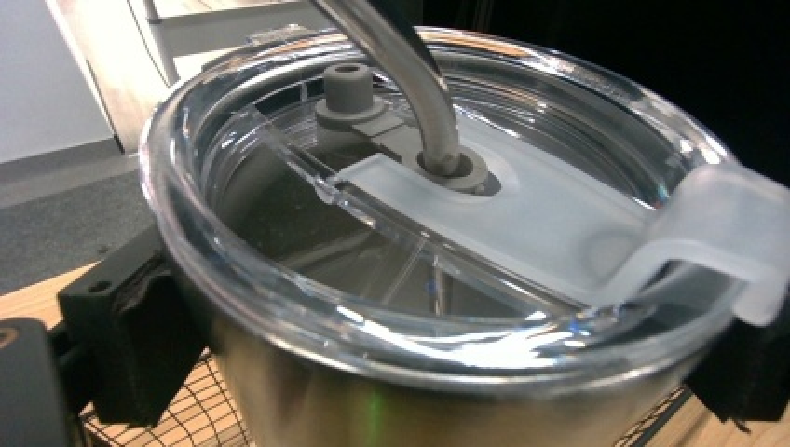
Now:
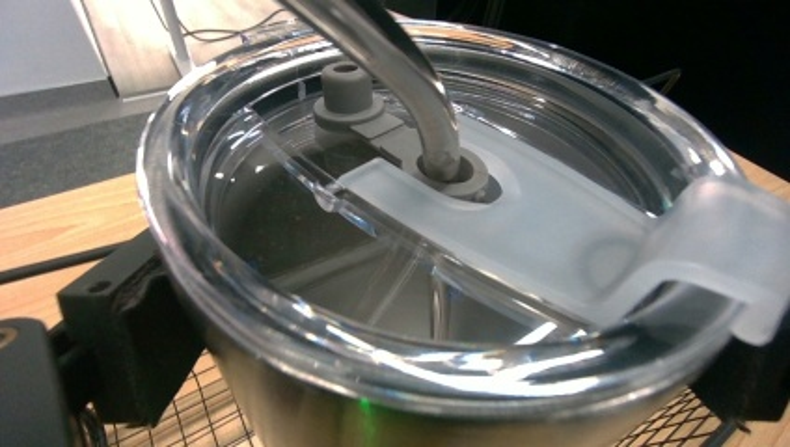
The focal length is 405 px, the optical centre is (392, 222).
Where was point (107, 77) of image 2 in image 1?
[113, 135]
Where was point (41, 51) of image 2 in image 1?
[53, 116]
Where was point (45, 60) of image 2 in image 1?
[56, 124]
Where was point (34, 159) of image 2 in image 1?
[44, 217]
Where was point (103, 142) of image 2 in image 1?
[110, 197]
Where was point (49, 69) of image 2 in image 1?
[59, 132]
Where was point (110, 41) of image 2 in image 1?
[115, 101]
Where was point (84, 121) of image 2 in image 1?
[92, 179]
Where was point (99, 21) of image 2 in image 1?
[105, 82]
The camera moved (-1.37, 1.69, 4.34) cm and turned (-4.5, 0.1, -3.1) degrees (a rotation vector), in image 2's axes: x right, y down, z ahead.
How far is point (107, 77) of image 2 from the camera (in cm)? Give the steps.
Match in image 1: (113, 135)
Lens distortion: small
Without the rotation = (113, 135) rotated by (4.5, -0.1, 3.1) degrees = (112, 85)
Shift in y = 85 - 77 = 8 px, too small to triangulate
Estimated depth ≈ 138.6 cm
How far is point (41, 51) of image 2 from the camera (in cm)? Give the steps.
Match in image 1: (53, 116)
Lens distortion: small
Without the rotation = (53, 116) rotated by (4.5, -0.1, 3.1) degrees = (50, 62)
Shift in y = 62 - 51 = 11 px
Pixels from centre = 62 - 222 = -160 px
Depth = (focal length × move down - pixels from centre × move ahead) / shift = (405 × 1.69 - (-160) × 4.34) / 11 = (684.45 - (-694.4)) / 11 = 1378.85 / 11 = 125.3 cm
